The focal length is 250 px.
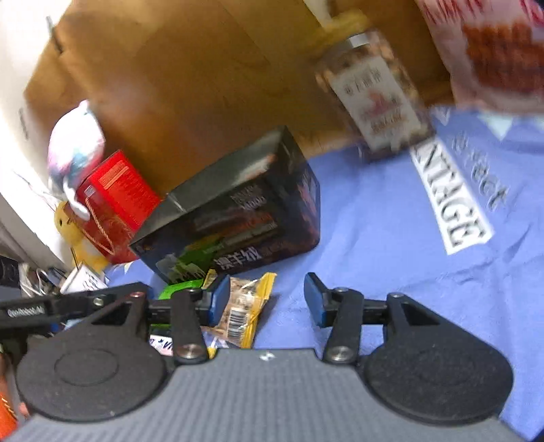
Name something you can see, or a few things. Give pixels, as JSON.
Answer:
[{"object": "nut packet", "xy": [243, 309]}]

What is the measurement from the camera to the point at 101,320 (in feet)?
0.219

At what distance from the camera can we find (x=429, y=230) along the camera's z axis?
15.3 centimetres

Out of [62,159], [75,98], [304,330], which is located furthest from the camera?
[75,98]

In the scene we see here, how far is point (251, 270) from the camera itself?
0.248 m

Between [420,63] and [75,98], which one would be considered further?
[75,98]

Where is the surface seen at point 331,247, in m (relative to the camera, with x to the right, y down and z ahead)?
(0.057, 0.025, 0.210)

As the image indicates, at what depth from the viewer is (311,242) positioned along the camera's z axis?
22.1cm

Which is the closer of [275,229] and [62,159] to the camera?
[275,229]

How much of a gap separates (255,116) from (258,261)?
0.262 m

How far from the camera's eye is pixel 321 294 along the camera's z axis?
3.92 inches

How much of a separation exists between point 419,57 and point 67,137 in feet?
1.995

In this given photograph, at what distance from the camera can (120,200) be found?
0.413 m

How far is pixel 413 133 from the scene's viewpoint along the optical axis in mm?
242

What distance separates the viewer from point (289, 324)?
0.175 meters

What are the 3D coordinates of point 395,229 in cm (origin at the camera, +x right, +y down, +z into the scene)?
(10.1, 0.9, 17.7)

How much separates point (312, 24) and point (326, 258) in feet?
1.027

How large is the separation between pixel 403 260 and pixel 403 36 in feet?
0.984
